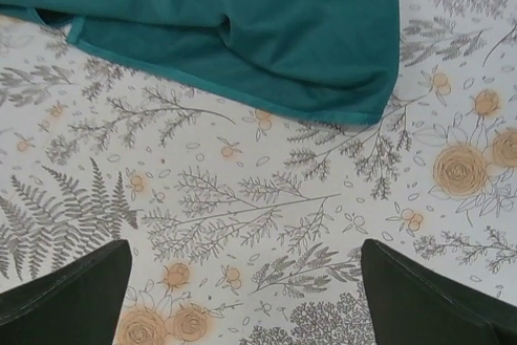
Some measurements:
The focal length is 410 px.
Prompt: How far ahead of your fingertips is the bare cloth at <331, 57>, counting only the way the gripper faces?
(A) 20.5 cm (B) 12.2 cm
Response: A

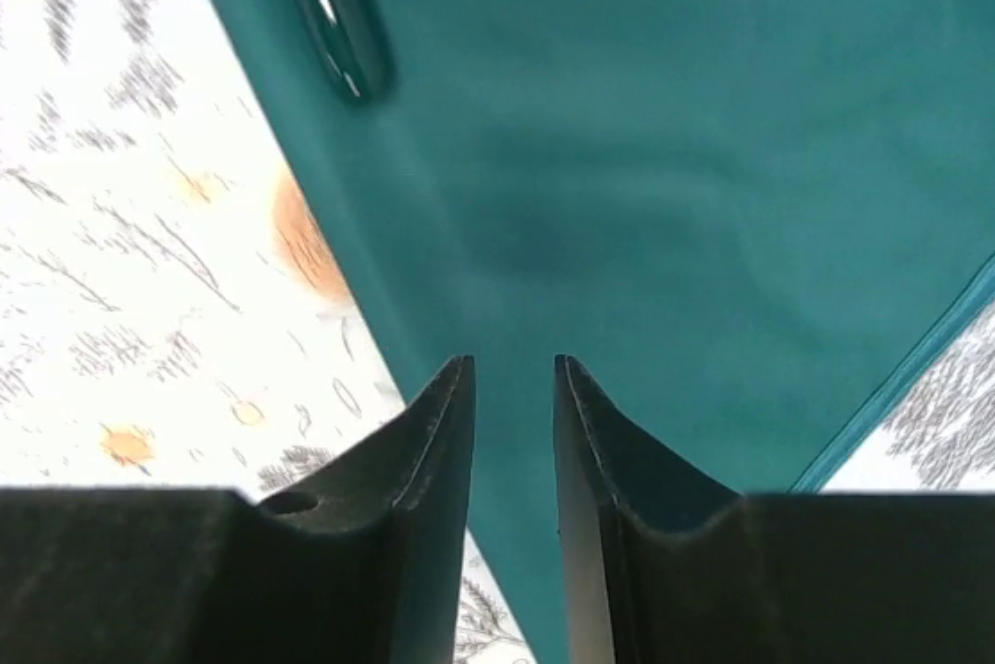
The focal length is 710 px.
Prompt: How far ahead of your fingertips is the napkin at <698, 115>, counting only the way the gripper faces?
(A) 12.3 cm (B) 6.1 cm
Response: B

